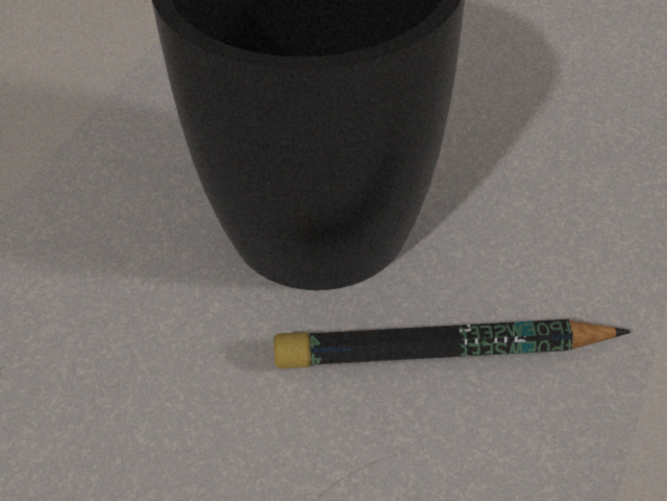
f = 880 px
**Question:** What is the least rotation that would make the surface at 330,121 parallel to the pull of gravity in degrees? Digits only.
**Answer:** 1

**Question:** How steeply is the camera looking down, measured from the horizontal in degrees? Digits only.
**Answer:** 50

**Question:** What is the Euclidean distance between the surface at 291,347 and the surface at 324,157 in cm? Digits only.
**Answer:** 6.2

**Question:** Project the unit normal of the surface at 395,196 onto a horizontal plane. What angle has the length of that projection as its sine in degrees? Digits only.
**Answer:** 85

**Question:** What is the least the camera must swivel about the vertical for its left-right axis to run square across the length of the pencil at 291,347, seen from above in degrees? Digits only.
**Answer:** 88

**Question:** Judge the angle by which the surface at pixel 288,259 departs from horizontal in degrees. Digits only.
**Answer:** 79

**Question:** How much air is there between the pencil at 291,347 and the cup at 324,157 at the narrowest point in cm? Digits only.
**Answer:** 1.9

